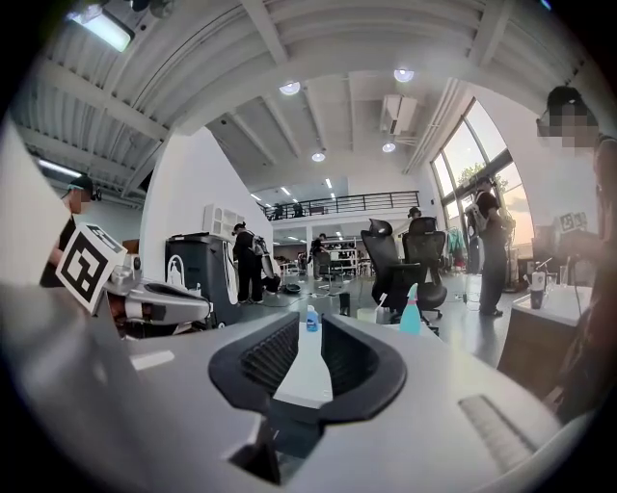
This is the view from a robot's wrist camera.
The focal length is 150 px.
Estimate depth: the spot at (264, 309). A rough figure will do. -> Approximately 214 cm.
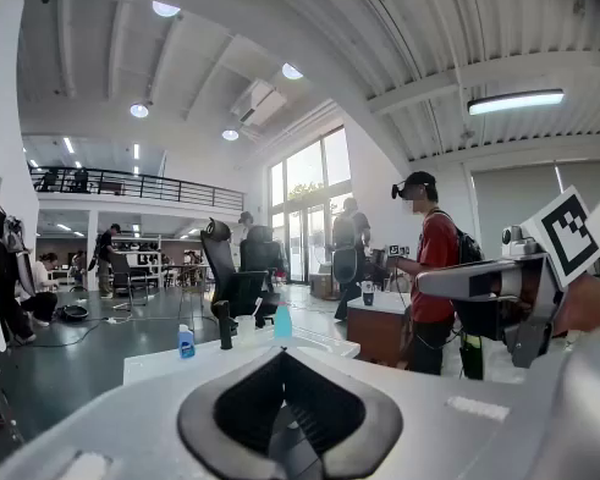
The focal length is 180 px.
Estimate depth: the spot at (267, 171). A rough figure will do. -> Approximately 647 cm.
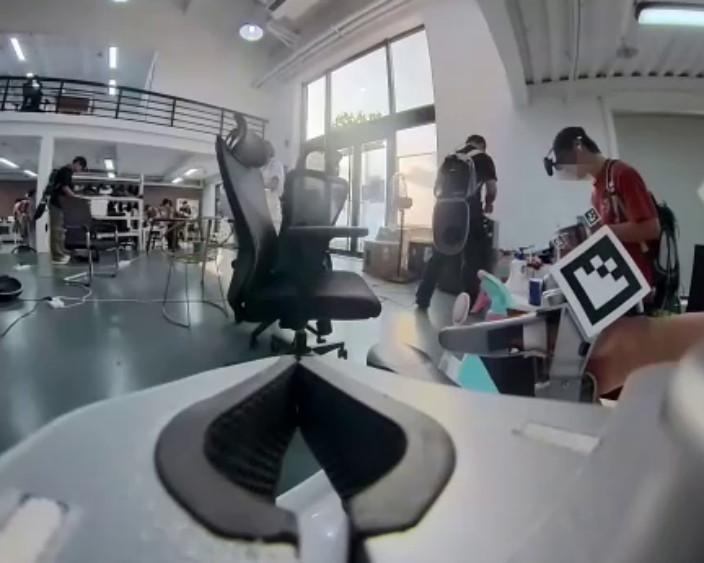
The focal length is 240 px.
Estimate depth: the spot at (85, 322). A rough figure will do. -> Approximately 109 cm.
